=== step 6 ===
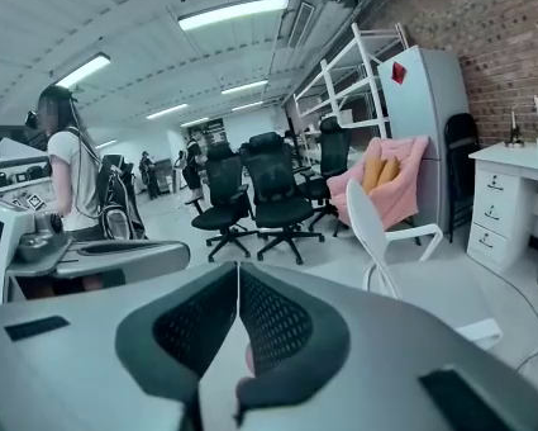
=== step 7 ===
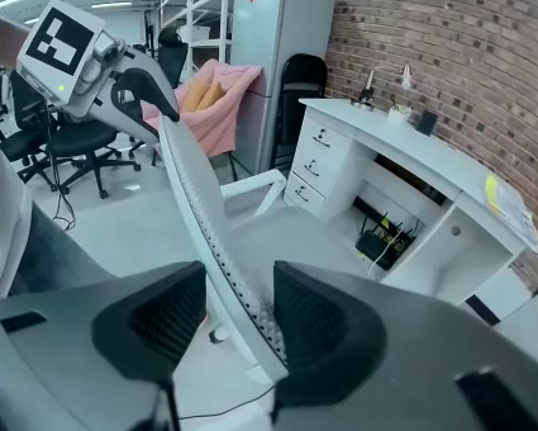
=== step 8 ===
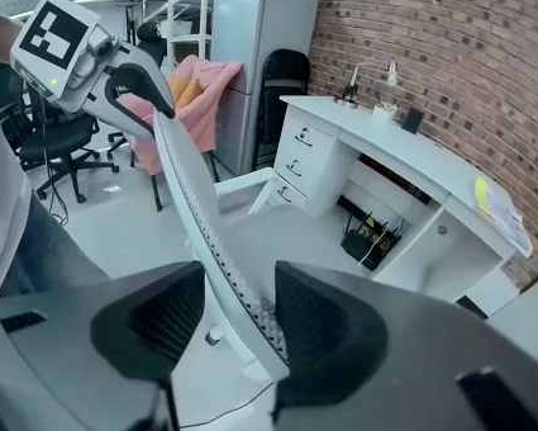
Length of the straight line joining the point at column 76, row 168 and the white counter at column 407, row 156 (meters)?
roughly 1.98 meters
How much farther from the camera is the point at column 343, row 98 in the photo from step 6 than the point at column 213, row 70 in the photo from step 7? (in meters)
1.16 meters
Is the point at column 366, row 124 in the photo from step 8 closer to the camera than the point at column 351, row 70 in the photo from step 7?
yep
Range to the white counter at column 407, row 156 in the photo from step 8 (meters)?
roughly 0.62 meters
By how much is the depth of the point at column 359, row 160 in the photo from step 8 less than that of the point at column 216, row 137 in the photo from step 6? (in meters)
3.03 meters
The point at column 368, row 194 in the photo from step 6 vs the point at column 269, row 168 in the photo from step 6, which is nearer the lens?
the point at column 368, row 194 in the photo from step 6
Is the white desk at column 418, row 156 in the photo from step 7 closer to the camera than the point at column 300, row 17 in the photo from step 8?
yep
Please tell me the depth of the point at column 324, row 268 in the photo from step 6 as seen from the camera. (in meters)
roughly 1.57 meters
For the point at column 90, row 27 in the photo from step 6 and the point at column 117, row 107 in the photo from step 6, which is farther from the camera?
the point at column 117, row 107 in the photo from step 6
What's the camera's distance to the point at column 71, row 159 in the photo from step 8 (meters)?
roughly 0.91 meters
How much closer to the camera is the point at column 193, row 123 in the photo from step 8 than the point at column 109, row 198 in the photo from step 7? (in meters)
0.17 meters
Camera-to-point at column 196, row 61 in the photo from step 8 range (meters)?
roughly 1.06 meters
